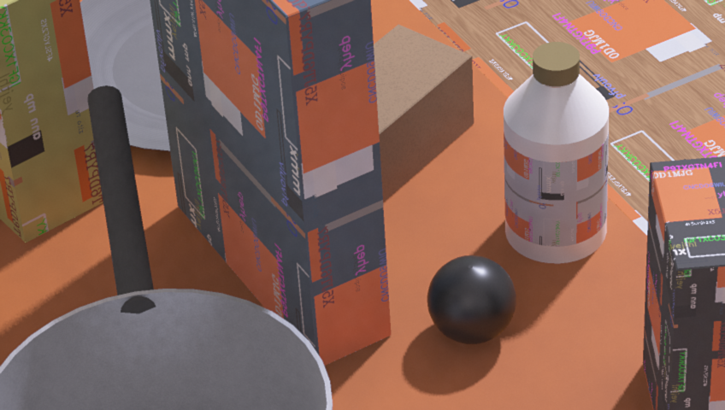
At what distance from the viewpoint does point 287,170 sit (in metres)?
1.43

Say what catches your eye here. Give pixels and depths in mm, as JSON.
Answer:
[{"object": "ball", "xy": [471, 299], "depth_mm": 1495}]

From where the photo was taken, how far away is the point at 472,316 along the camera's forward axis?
1.50m

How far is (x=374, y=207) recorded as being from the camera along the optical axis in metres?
1.47

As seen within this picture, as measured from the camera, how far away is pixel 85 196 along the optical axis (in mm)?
1642

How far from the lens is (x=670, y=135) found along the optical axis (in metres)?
2.95

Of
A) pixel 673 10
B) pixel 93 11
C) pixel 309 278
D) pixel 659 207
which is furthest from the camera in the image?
pixel 673 10

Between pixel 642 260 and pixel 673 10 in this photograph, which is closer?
pixel 642 260

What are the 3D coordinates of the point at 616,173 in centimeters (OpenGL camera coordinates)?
(30.8, 3.8, -289.9)

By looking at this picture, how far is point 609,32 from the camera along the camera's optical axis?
122.54 inches

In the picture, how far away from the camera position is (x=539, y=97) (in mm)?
1521

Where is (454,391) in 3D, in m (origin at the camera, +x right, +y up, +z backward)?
(0.058, -0.117, -1.502)

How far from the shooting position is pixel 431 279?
1581mm

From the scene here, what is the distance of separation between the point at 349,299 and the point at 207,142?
142mm

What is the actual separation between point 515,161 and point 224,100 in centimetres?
19.9

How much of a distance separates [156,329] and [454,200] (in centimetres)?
28.9

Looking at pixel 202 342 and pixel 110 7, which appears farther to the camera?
pixel 110 7

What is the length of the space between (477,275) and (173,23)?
24.9 centimetres
